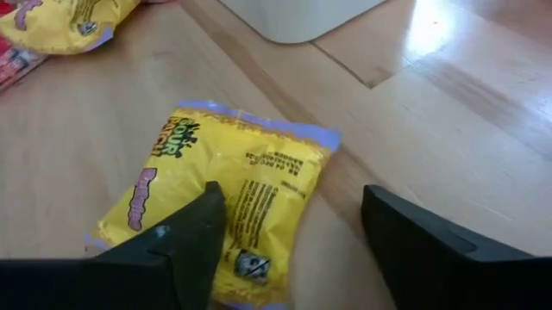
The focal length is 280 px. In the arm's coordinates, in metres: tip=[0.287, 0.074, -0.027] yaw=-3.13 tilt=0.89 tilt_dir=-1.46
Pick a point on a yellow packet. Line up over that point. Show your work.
Yellow packet: pixel (263, 155)
Going straight down, the gripper lands at: (301, 200)
Error right in the image ≈ -0.013 m
Error up in the image ≈ 0.012 m
Image right, in the arm's axes = (cos(yaw), sin(yaw)) = (cos(-3.13), sin(-3.13)) = (-1.000, -0.012)
Image up, in the arm's axes = (-sin(yaw), cos(yaw)) = (0.012, -1.000)
Move = error right × image right + error up × image up = -0.013 × (-1.000, -0.012) + 0.012 × (0.012, -1.000) = (0.013, -0.012) m
New position = tip + move = (0.287, 0.074) + (0.013, -0.012) = (0.300, 0.062) m
Distance to move = √(0.013² + (-0.012)²) = 0.018 m
Lined up to begin with (within 0.02 m)? 0.018 < 0.02, so yes
